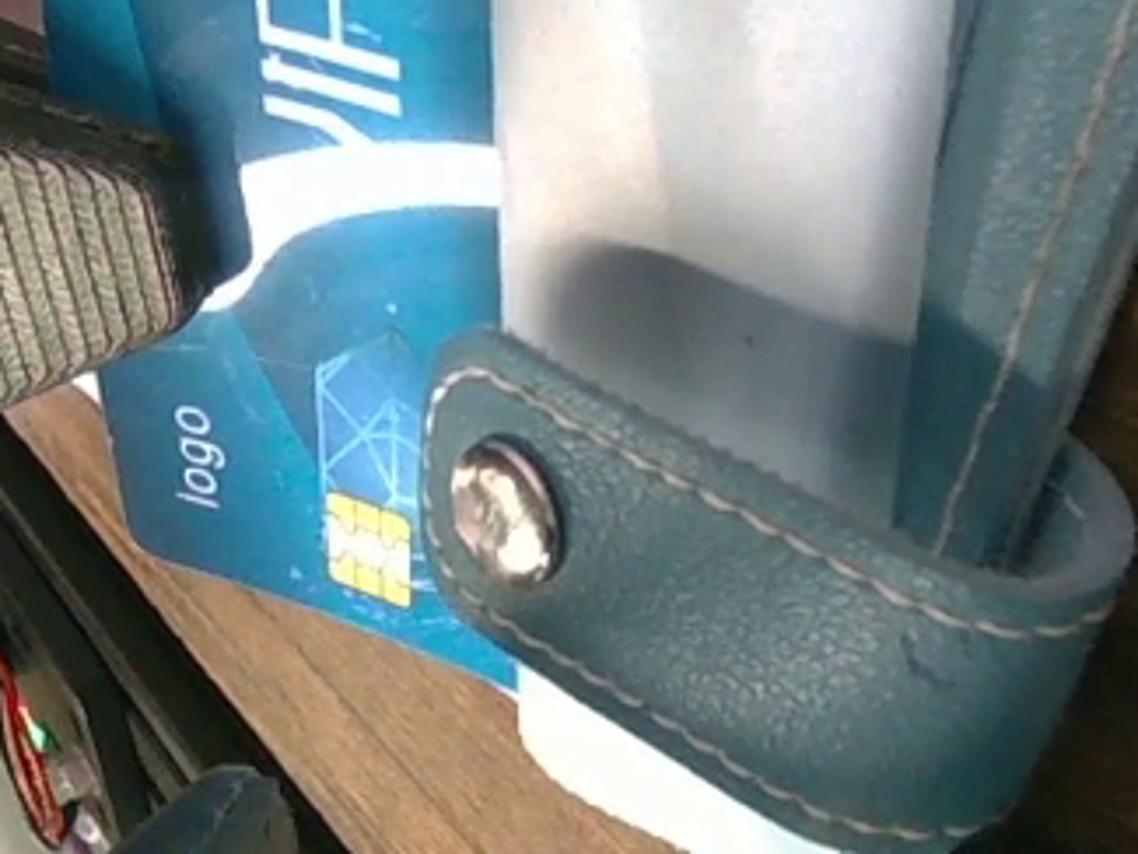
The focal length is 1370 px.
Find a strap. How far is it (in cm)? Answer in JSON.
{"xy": [754, 572], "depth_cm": 7.5}
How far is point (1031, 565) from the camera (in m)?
0.076
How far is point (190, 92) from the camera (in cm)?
9.9
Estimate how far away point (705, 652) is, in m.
0.078
